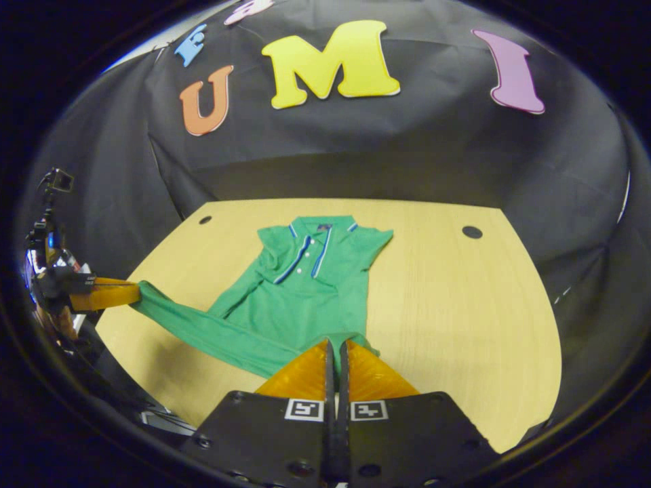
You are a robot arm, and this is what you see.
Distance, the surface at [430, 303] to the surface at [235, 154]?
approx 71.6 cm
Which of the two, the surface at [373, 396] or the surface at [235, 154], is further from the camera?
The farther one is the surface at [235, 154].
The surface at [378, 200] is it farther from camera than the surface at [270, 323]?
Yes
